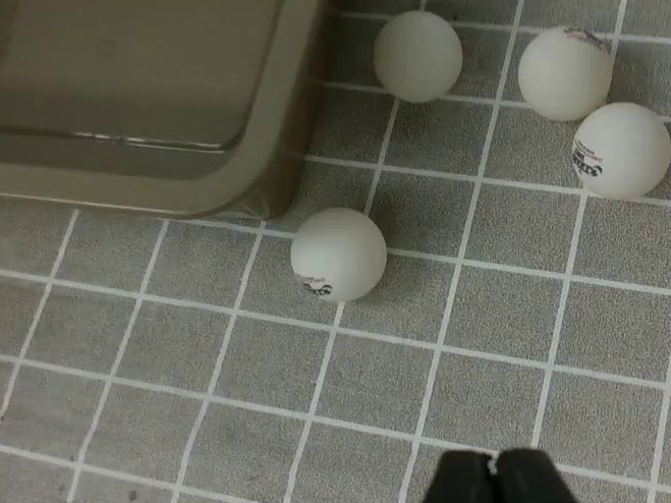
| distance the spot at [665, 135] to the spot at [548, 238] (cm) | 6.5 |
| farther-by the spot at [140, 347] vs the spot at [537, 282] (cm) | 6.2 |
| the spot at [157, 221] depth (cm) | 46.8 |
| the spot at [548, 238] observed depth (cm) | 39.2 |
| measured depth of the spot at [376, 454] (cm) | 38.5 |
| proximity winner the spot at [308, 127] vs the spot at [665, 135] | spot at [665, 135] |
